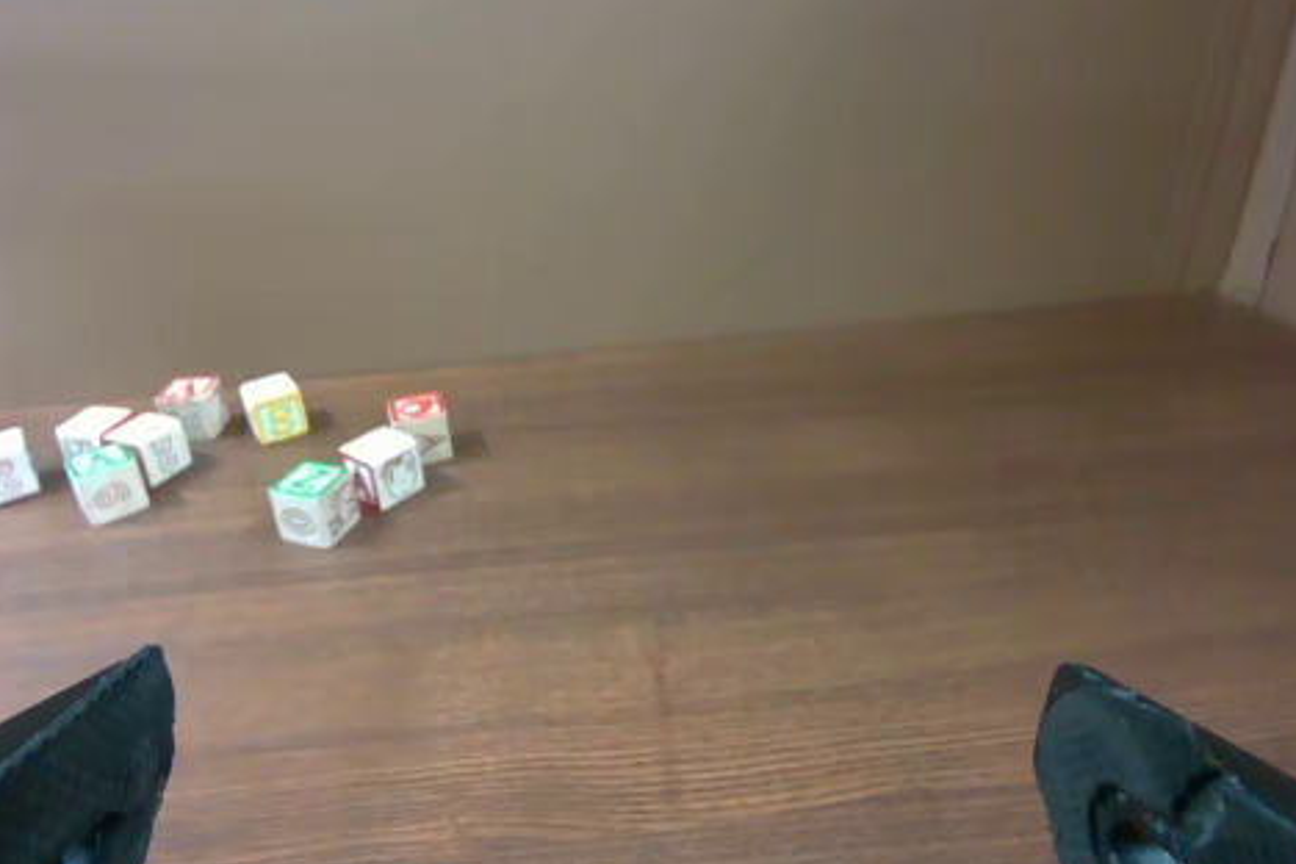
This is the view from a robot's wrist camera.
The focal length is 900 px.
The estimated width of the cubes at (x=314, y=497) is 3.9 cm.
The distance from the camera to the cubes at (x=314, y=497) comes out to 42.9 cm.
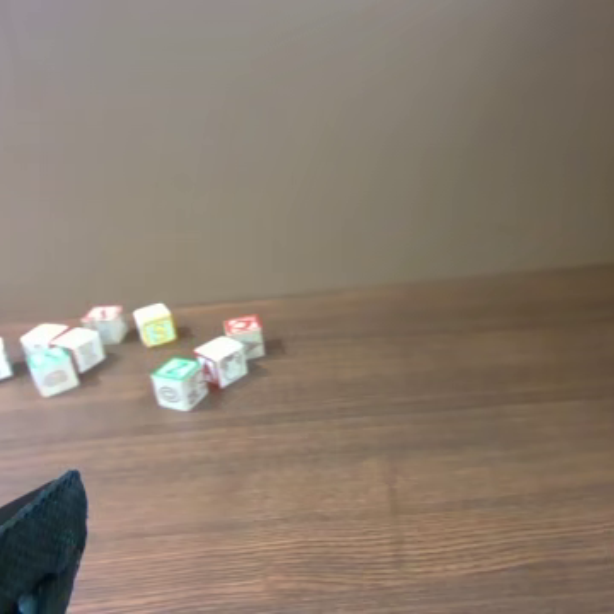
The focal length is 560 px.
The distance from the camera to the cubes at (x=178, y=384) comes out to 43.0 cm.
